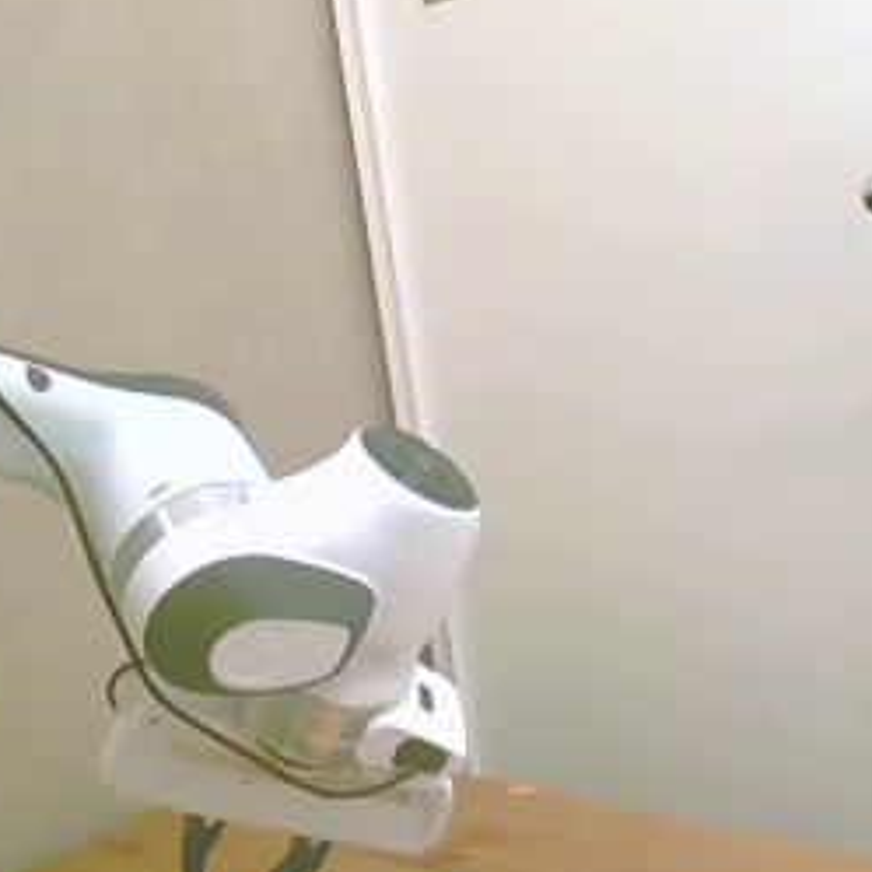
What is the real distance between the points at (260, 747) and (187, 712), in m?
0.046
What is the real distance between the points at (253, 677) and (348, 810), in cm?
17.3
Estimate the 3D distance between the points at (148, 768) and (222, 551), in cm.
19.5
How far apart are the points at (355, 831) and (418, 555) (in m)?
0.214
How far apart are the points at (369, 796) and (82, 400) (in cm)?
27.7
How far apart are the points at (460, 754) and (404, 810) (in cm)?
6.2
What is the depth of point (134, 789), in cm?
76.7
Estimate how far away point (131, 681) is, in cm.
74.3
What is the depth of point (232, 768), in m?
0.768
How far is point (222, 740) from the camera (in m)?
0.755
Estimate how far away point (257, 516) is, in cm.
63.7
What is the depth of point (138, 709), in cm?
74.6
